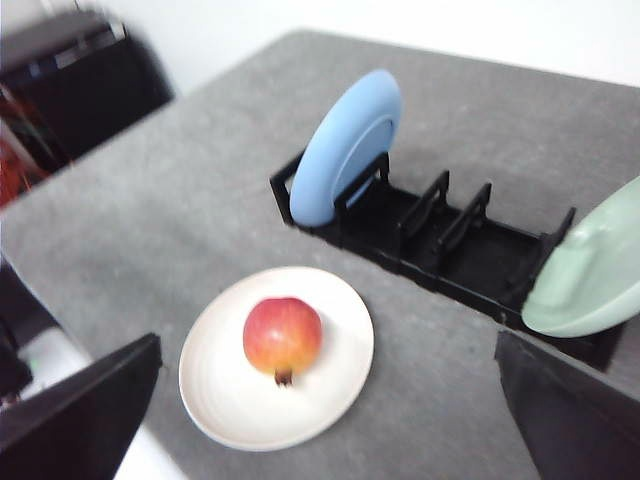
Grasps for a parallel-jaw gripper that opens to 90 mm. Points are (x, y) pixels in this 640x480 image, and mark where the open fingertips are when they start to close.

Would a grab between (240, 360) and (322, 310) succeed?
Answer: Yes

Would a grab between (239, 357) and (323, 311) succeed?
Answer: Yes

